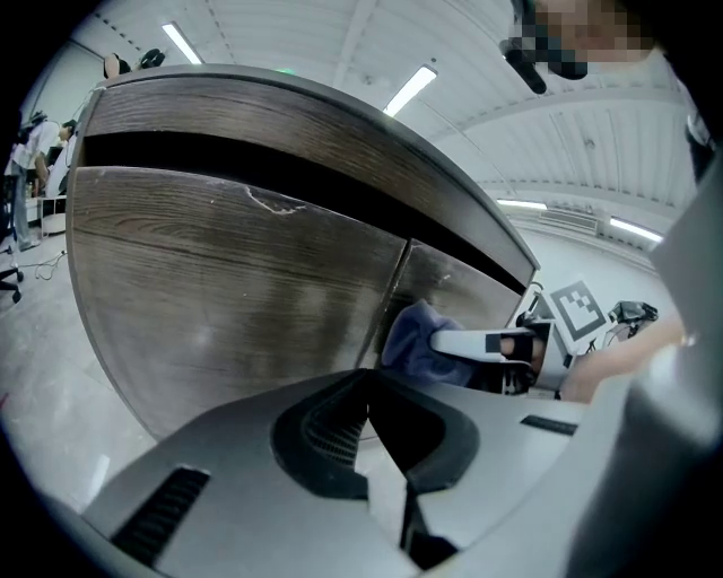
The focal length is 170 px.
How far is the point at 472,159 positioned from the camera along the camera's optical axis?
8.431 feet

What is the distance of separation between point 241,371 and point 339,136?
0.247m

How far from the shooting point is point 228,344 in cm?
14.0

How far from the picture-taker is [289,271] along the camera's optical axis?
137mm

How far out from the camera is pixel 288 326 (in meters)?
0.157

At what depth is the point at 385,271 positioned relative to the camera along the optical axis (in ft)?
0.560

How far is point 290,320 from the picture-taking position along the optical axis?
0.155 meters

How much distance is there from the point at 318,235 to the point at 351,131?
88 millimetres

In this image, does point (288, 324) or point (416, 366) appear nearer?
point (288, 324)

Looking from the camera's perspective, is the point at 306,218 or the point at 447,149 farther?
the point at 447,149

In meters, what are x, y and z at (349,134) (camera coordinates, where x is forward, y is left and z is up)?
(0.106, 0.011, 0.119)

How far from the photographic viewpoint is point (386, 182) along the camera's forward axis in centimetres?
13.1

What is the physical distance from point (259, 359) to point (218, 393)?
0.091m

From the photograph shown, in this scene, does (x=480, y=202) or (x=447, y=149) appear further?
(x=447, y=149)

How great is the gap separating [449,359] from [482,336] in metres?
0.046

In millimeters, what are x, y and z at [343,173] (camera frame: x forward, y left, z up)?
(118, 15, 89)

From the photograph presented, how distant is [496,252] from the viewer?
219 mm

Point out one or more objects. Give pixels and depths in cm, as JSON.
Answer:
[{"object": "cabinet doors", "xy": [226, 292], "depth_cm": 12.3}, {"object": "cloth", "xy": [412, 335], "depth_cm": 19.8}]
